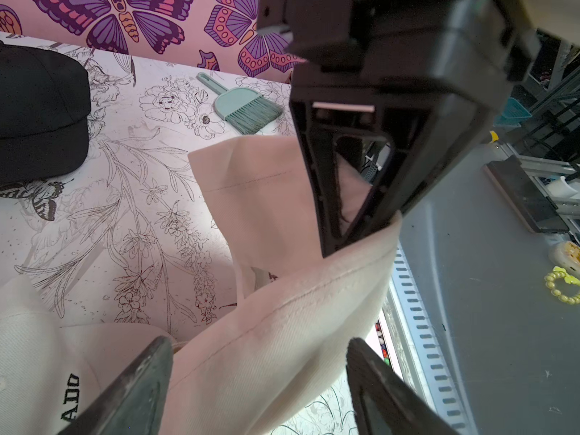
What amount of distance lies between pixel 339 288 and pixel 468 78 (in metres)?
0.073

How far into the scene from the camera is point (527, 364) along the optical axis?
0.384 m

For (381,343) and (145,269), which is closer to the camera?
(145,269)

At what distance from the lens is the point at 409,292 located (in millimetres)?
387

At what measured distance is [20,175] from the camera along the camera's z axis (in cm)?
28.1

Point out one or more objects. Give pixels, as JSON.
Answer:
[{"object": "cream cap", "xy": [282, 312]}]

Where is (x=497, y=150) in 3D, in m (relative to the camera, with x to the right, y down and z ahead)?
(0.515, -0.159, 0.680)

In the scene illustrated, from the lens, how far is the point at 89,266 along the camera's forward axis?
0.268m

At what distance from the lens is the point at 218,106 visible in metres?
0.471

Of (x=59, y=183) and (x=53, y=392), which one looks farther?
(x=59, y=183)

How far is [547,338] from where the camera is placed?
0.420 m

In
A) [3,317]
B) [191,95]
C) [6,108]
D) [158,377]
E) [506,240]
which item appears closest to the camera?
[158,377]

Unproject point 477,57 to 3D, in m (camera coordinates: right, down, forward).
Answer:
(0.053, -0.043, 0.076)

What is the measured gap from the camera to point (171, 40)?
0.519 metres

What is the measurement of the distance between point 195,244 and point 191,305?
0.076 metres

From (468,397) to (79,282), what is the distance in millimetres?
486

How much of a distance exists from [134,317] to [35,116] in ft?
1.005

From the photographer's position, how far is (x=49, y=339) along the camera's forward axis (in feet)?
0.541
